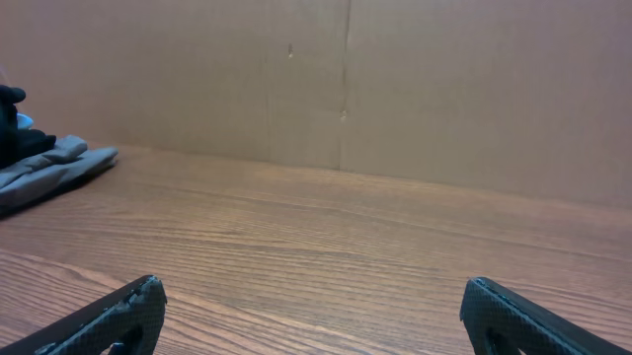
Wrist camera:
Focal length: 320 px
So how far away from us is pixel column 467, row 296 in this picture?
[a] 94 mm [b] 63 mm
a
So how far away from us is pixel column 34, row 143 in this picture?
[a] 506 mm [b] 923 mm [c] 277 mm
a
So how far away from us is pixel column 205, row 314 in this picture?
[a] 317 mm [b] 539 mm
a
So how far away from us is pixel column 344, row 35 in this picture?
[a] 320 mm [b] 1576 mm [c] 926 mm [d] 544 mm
d
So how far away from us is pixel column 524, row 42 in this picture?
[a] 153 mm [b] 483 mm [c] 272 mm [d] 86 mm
b
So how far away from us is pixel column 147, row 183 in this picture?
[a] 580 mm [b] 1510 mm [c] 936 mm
a
